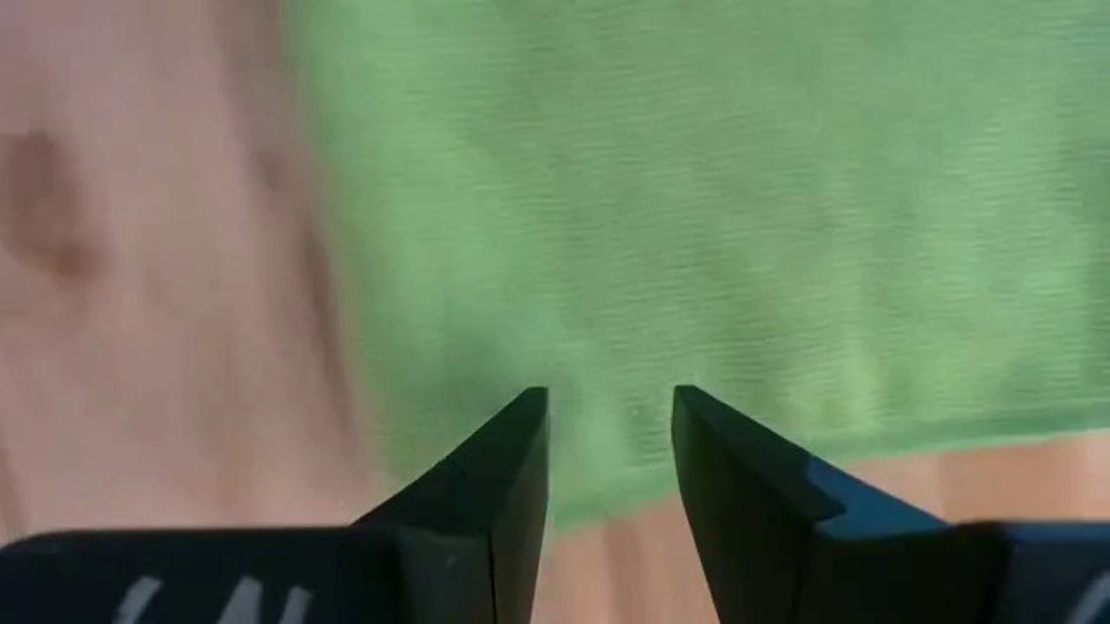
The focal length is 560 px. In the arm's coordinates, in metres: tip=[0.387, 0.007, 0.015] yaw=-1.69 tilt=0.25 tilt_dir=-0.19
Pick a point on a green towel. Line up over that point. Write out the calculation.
Green towel: pixel (750, 198)
Going straight down, the gripper lands at: (606, 396)
Gap right in the picture ≈ 0.028 m
Gap up in the picture ≈ 0.042 m
Picture right, in the arm's axes = (cos(yaw), sin(yaw)) = (cos(-1.69), sin(-1.69)) = (-0.119, -0.993)
Picture up, in the arm's axes = (-sin(yaw), cos(yaw)) = (0.993, -0.119)
Move = gap right · picture right + gap up · picture up = 0.028 · (-0.119, -0.993) + 0.042 · (0.993, -0.119) = (0.038, -0.033) m
Goal = tip + move = (0.387, 0.007) + (0.038, -0.033) = (0.425, -0.026) m
Distance to move = √(0.038² + (-0.033)²) = 0.050 m
Lined up before the move (within 0.02 m)? 0.050 ≥ 0.02, so no
